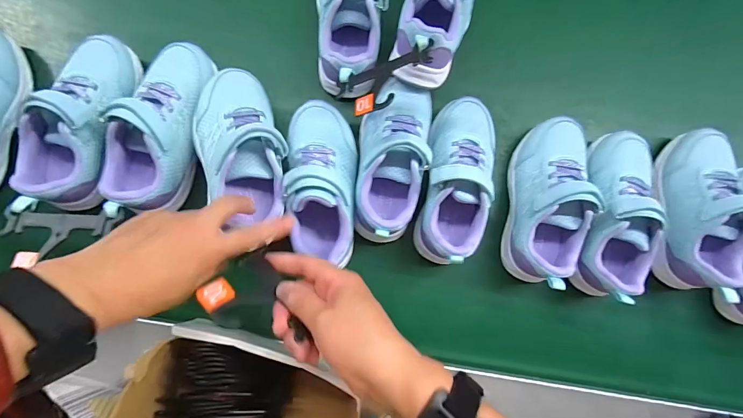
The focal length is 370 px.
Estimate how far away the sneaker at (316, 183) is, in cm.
38.3
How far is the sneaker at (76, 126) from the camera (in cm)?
37.4
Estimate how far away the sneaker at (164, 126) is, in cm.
37.7
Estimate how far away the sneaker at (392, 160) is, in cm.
39.5
